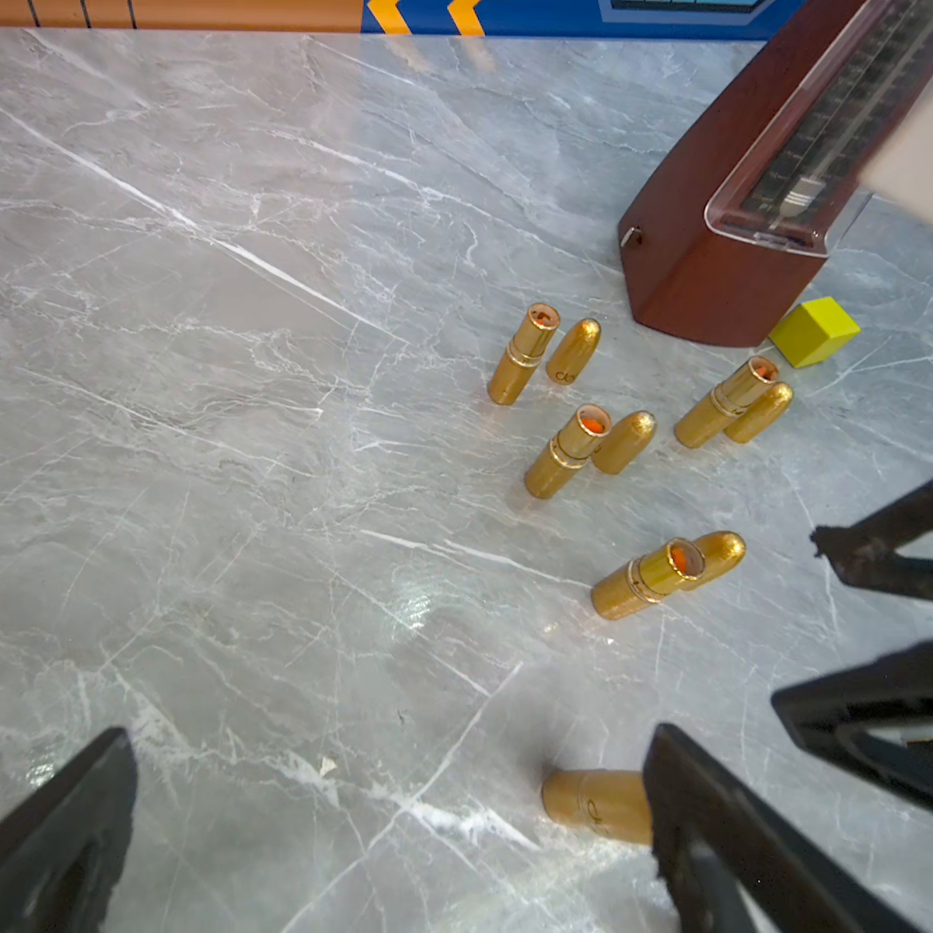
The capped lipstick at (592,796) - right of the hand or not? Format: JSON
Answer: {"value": true}
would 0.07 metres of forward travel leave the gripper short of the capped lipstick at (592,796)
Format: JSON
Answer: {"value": false}
